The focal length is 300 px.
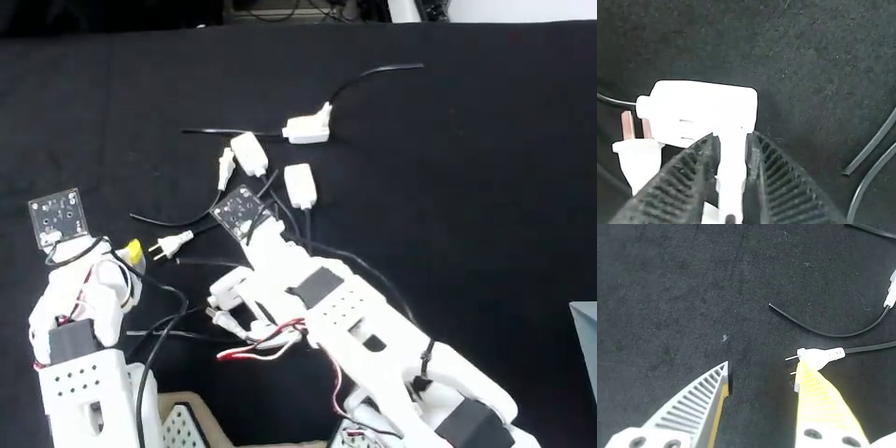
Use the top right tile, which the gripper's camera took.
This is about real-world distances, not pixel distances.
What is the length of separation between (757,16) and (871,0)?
0.193 ft

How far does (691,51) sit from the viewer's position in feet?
0.511

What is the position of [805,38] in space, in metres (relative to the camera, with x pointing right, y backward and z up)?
(0.031, -0.154, 0.038)

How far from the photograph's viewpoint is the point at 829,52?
0.155m

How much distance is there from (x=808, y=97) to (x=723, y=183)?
0.219 ft

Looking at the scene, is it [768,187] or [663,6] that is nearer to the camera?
[768,187]

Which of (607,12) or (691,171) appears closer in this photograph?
(691,171)

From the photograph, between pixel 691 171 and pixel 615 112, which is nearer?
pixel 691 171

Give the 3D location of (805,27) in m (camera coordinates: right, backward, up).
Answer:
(0.031, -0.154, 0.044)

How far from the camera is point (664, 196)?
0.306ft

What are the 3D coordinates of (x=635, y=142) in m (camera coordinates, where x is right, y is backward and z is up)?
(-0.053, -0.144, -0.015)

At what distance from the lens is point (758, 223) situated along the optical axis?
163mm

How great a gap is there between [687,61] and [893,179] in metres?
0.126

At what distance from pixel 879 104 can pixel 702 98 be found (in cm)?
9.3

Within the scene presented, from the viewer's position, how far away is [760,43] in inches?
6.10

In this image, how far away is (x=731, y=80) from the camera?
157mm

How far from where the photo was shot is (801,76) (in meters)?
0.156

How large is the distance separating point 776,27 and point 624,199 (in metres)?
0.123

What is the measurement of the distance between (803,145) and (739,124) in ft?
0.142

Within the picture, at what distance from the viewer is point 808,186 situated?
0.323 feet

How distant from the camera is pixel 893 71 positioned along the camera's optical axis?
0.155m
